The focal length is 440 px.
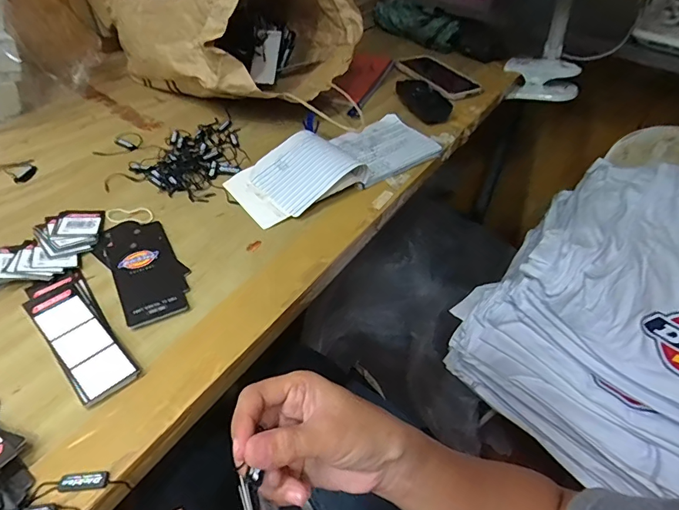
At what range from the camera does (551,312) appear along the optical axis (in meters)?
0.677

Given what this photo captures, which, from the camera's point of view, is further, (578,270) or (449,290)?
(449,290)

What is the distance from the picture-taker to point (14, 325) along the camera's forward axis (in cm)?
36.1

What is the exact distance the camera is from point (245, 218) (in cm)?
47.8

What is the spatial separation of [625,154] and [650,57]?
190 mm

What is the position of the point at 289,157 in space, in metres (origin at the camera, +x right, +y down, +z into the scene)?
(-0.059, -0.115, 0.518)

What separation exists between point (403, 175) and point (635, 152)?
2.025 feet

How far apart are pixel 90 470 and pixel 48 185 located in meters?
0.349

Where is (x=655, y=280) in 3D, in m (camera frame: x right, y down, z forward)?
(0.497, 0.040, 0.687)

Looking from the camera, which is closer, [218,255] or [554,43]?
[218,255]

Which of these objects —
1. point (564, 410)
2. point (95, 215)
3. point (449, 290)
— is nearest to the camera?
point (95, 215)

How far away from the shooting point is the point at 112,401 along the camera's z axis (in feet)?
1.051

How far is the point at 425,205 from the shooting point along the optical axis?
45.75 inches

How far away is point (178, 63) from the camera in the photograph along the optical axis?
57.1 centimetres

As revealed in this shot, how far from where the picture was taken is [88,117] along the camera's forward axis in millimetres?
603

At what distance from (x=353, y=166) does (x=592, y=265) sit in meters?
0.405

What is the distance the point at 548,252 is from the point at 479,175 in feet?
2.601

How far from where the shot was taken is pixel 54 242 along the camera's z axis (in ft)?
1.368

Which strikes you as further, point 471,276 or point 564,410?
point 471,276

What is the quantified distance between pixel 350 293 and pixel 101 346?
0.745 m

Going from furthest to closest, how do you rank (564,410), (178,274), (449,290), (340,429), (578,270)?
(449,290) → (564,410) → (578,270) → (178,274) → (340,429)

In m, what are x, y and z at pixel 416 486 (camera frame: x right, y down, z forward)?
(0.050, 0.152, 0.286)

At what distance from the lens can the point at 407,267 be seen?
3.450 feet
